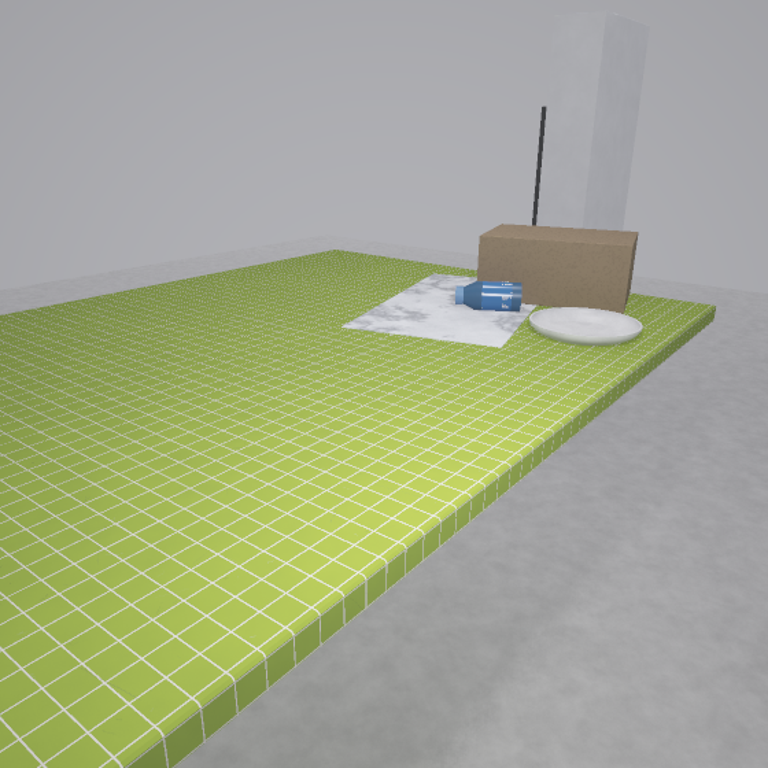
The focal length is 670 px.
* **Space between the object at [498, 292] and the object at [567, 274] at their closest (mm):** 29
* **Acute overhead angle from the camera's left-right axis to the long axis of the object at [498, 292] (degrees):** 7
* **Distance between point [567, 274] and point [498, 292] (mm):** 125
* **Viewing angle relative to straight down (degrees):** 69
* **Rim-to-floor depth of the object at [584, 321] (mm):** 17
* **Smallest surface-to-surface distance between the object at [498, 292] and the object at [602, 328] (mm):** 46
